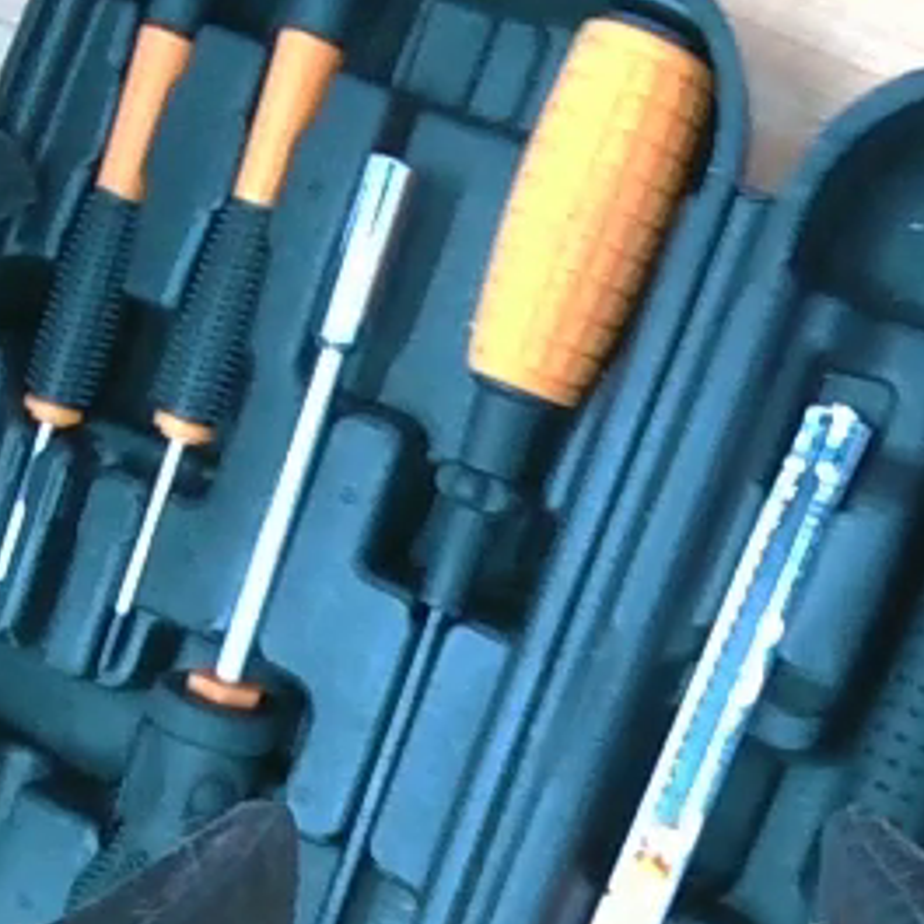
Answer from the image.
To fit around the fat orange handle @ 596,194, the fingers should spread 0.026 metres.
Along the camera's viewing axis, the fat orange handle @ 596,194 is 0.225 metres out.
Between the long screwdriver @ 208,351 and the fat orange handle @ 596,194, the distance is 0.082 metres.
Looking through the camera, the long screwdriver @ 208,351 is about 0.255 metres away.
The actual length of the fat orange handle @ 596,194 is close to 0.062 metres.
